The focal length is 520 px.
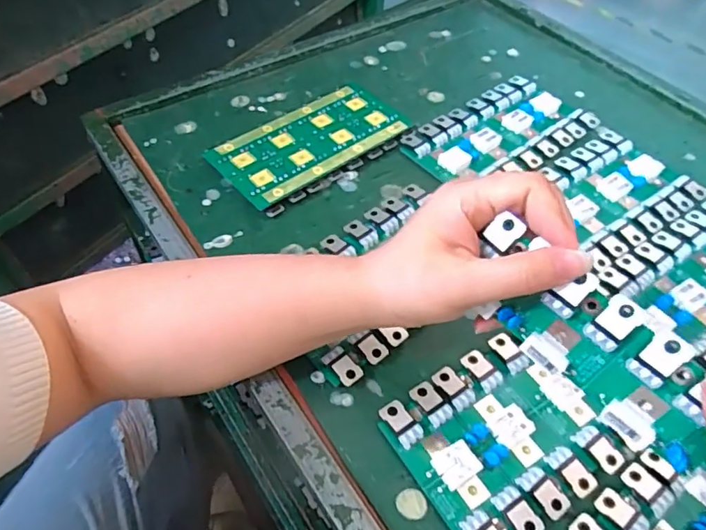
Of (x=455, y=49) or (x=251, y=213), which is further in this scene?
(x=455, y=49)

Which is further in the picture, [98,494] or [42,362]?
[98,494]

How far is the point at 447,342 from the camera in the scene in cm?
36.8

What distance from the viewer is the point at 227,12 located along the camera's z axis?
764mm

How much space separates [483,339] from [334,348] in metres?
0.10

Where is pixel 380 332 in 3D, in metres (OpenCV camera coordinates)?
(0.019, 0.047, 0.359)

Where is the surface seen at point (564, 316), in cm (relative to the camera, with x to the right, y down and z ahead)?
(10.5, 2.6, 26.4)

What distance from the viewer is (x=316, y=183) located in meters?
0.46

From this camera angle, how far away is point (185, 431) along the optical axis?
660 millimetres

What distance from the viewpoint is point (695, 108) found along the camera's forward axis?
1.844ft

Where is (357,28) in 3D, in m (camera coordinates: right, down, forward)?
(0.004, -0.282, 0.621)

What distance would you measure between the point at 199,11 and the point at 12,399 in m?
0.61

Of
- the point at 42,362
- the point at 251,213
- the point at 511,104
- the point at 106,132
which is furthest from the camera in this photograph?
the point at 511,104

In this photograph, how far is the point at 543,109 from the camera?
534 millimetres

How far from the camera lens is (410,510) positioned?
30.2 centimetres

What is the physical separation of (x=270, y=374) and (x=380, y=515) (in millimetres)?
107

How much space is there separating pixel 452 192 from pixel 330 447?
0.549ft

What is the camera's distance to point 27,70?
54.0cm

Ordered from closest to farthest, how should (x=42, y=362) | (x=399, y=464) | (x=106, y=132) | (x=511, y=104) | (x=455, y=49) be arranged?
1. (x=42, y=362)
2. (x=399, y=464)
3. (x=106, y=132)
4. (x=511, y=104)
5. (x=455, y=49)

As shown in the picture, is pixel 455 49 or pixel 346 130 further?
pixel 455 49

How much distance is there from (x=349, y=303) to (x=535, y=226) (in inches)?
4.15

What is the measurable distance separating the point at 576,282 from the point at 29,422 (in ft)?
0.97

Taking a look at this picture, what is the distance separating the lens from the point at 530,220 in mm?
267
